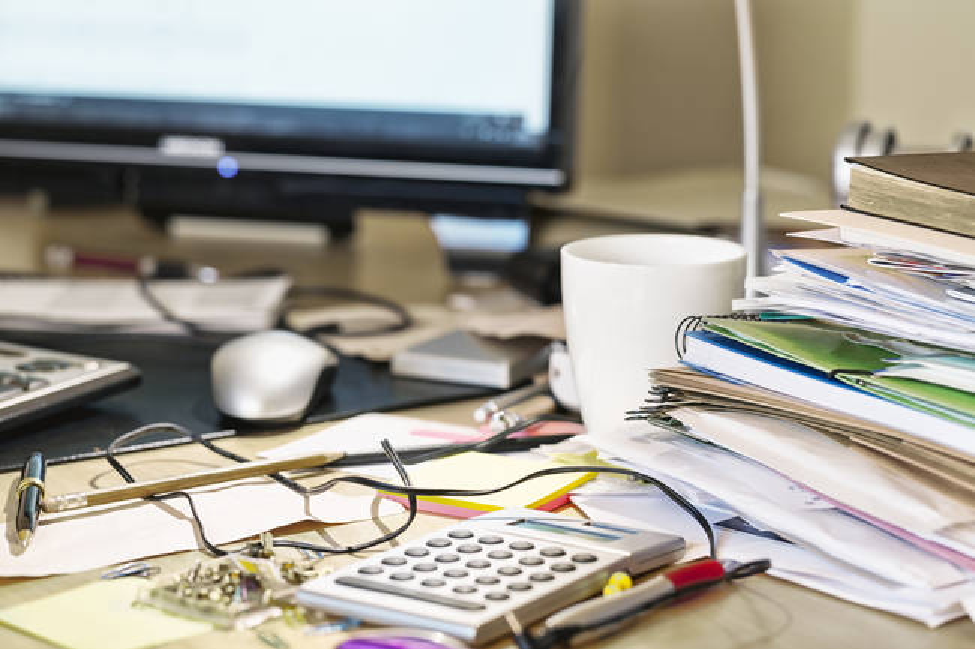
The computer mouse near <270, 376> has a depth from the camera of 1.020 metres.
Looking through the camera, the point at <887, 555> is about 0.805 metres away.
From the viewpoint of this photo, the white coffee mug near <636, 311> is 0.935 metres away.
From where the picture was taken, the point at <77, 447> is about 0.990 metres away.
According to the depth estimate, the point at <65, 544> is 0.858 metres from the camera.
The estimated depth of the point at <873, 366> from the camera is 0.838 metres.
